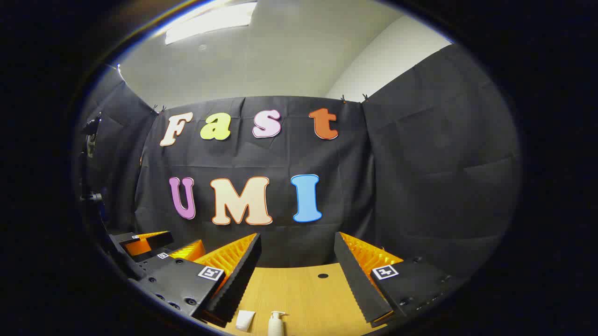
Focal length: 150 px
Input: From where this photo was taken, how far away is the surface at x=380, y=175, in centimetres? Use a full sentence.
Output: The surface at x=380, y=175 sits 91.0 cm from the camera.
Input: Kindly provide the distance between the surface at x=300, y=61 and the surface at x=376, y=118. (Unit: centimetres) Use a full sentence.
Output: distance from the surface at x=300, y=61 to the surface at x=376, y=118 is roughly 202.2 cm
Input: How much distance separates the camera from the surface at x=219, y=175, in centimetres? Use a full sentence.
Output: The surface at x=219, y=175 has a depth from the camera of 88.0 cm.
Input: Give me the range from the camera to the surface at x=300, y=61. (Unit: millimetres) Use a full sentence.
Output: In camera coordinates, the surface at x=300, y=61 has a depth of 1909 mm.
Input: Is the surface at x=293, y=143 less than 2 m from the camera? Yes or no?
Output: yes
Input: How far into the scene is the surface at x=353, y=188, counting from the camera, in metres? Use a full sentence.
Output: Relative to the camera, the surface at x=353, y=188 sits at a depth of 0.928 m.
